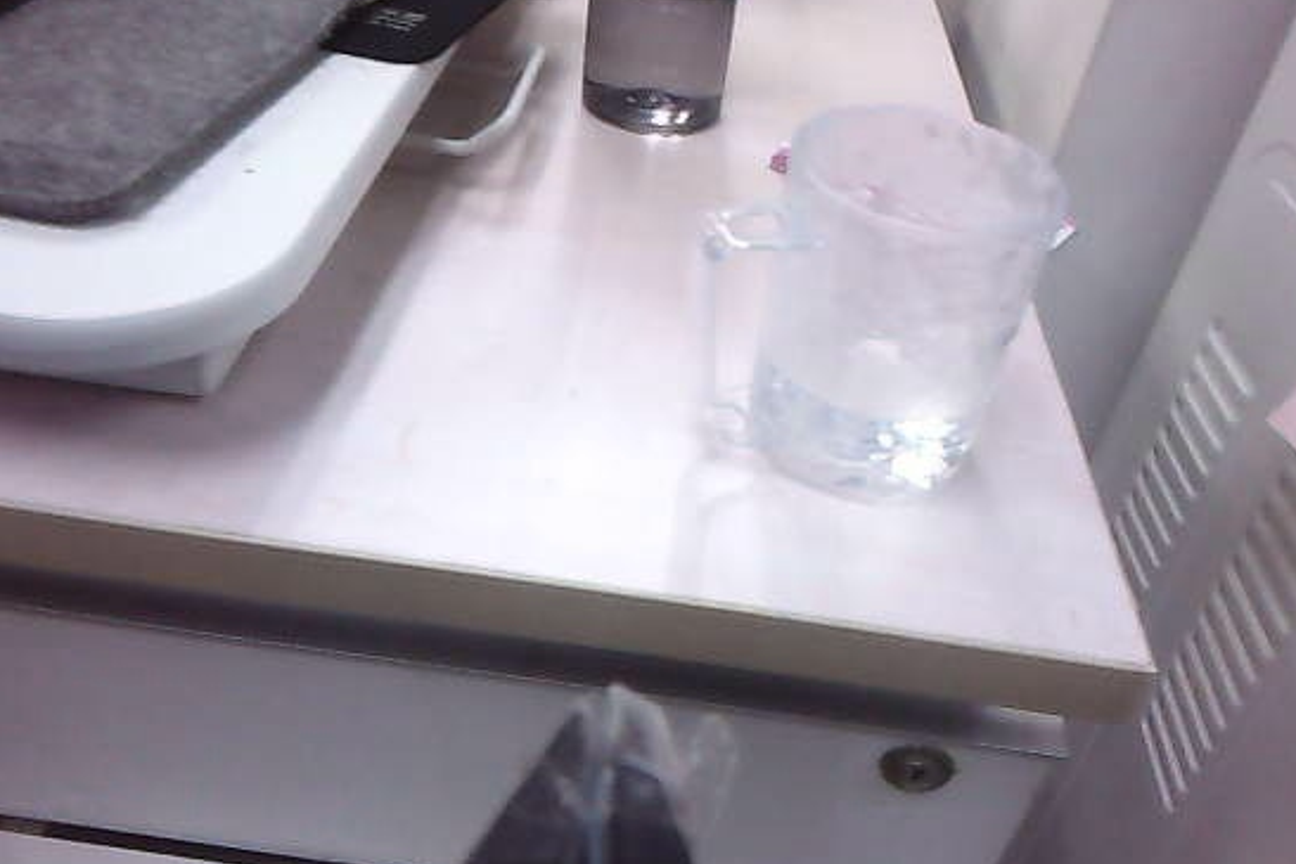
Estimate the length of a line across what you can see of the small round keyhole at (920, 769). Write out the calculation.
Real span ≈ 2.4 cm
Edge pixels: (880, 769), (956, 769)
Span in the image = 956 - 880 = 76 px
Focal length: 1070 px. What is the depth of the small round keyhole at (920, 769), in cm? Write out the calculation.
Distance = focal length * real span / span in the image = 1070 * 2.4 / 76 = 33.8 cm
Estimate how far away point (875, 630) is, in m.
0.293
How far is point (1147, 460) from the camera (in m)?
0.530
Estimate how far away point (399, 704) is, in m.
0.347
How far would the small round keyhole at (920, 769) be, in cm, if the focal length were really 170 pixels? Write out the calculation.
Distance = focal length * real span / span in the image = 170 * 2.4 / 76 = 5.4 cm
